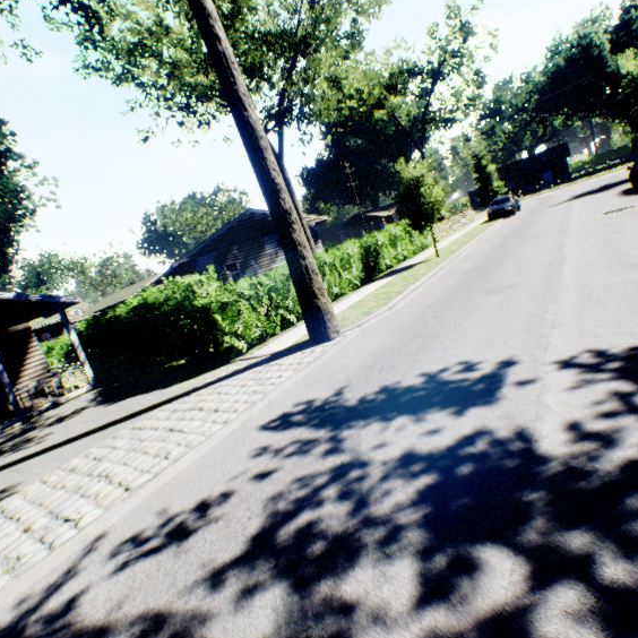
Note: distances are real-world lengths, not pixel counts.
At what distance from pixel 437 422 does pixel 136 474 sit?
179 inches

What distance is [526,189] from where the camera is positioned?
52889 mm

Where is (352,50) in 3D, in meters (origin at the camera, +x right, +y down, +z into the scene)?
(1.85, -15.18, 19.81)

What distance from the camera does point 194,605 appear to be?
304 cm

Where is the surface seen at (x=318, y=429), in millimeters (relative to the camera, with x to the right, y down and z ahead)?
(-22, 1558, 5234)

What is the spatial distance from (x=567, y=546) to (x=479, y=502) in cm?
66

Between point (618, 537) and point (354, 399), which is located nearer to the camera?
point (618, 537)

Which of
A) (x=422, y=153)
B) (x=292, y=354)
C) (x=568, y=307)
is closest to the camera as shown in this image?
(x=568, y=307)

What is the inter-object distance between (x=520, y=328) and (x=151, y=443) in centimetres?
687

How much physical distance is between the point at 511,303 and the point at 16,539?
9319 mm

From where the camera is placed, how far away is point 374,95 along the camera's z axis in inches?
1352

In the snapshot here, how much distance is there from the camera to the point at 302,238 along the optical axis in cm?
943

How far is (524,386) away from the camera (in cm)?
465

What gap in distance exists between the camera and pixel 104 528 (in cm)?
450

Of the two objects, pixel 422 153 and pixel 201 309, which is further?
pixel 422 153

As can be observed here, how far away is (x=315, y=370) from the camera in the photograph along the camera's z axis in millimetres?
7728

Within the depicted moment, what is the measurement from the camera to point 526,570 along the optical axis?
2.52 metres

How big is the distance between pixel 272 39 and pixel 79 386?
21.4 meters

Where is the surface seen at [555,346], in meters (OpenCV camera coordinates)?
(3.39, 0.39, 5.38)

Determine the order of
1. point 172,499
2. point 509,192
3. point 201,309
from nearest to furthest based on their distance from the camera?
1. point 172,499
2. point 201,309
3. point 509,192

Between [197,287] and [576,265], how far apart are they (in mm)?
10471

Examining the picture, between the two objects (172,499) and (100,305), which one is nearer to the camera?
(172,499)

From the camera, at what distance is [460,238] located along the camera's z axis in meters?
23.9
